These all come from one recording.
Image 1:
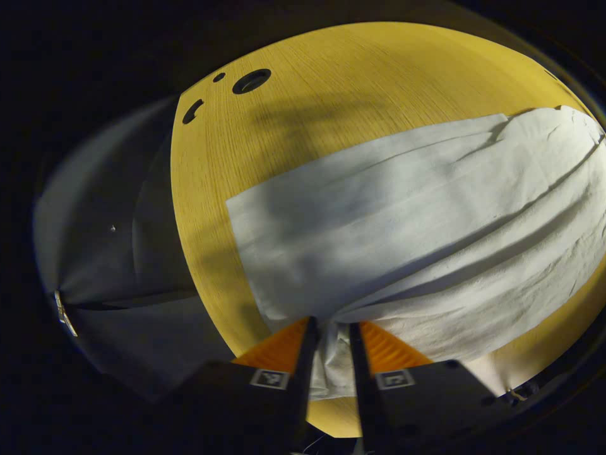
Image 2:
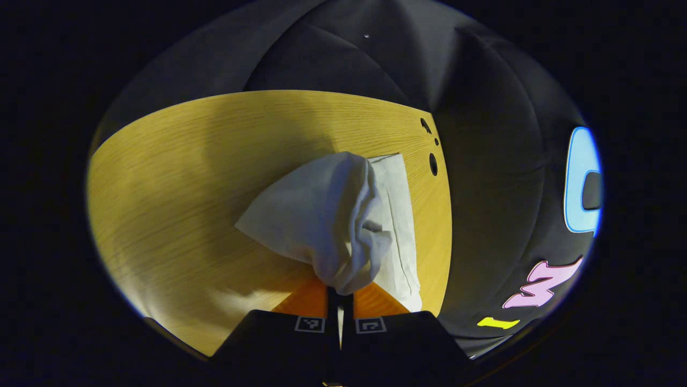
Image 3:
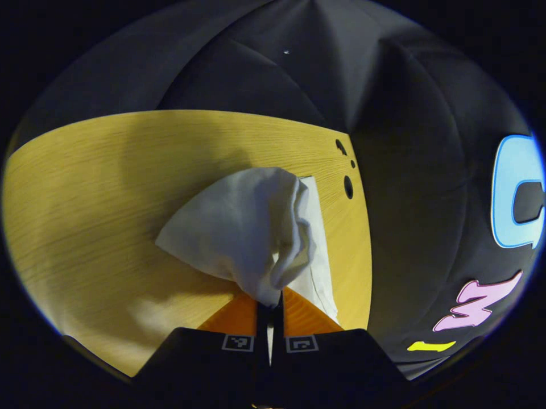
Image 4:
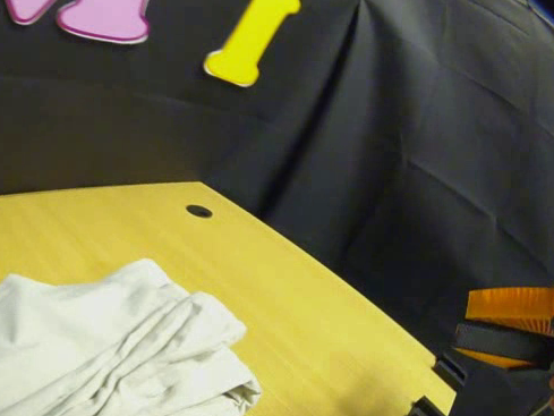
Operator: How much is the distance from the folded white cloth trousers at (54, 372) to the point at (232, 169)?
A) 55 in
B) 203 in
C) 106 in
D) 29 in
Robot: D)
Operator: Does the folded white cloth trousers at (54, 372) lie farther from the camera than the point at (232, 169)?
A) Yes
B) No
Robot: B)
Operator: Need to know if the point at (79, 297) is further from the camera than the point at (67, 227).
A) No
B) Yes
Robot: A)
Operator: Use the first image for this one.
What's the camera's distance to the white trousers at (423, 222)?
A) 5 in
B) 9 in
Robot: A)
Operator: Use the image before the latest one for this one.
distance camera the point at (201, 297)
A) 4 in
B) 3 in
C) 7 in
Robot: A)
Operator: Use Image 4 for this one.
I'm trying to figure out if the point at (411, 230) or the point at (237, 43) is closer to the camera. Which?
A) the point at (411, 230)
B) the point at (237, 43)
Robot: B)
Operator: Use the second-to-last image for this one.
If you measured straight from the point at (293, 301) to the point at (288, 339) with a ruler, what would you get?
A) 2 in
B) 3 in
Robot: A)
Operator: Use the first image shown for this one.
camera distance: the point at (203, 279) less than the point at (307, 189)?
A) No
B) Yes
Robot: A)
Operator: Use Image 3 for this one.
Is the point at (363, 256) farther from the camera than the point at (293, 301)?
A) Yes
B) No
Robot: A)
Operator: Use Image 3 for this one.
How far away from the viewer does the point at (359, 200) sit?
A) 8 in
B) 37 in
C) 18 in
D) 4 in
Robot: C)
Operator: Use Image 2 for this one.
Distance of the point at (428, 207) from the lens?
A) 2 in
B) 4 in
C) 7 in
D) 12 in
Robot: D)
